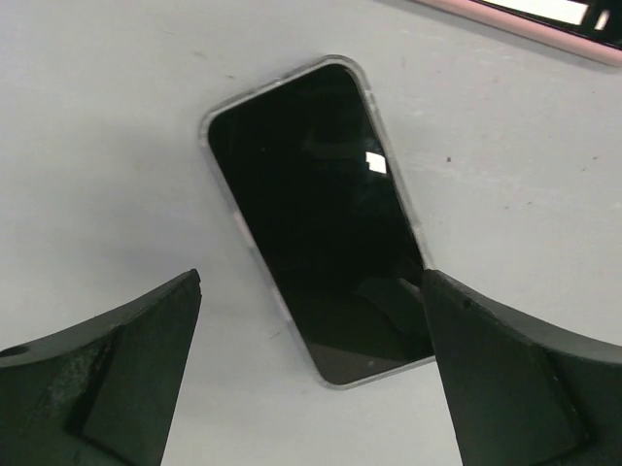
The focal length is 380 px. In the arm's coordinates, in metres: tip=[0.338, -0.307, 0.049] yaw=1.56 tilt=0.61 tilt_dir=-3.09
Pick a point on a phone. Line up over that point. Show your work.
Phone: at (305, 169)
Spot straight below the gripper: (313, 253)
Gap right in the picture ≈ -0.003 m
Gap up in the picture ≈ 0.041 m
Picture right, in the arm's axes = (cos(yaw), sin(yaw)) = (cos(1.56), sin(1.56)) = (0.011, 1.000)
Picture up, in the arm's axes = (-sin(yaw), cos(yaw)) = (-1.000, 0.011)
Move = gap right * picture right + gap up * picture up = -0.003 * (0.011, 1.000) + 0.041 * (-1.000, 0.011) = (-0.041, -0.003) m
New position = tip + move = (0.338, -0.307) + (-0.041, -0.003) = (0.297, -0.310) m
Length of the move = sqrt((-0.041)^2 + (-0.003)^2) = 0.041 m
Lined up already (within 0.02 m)? 0.041 >= 0.02, so no
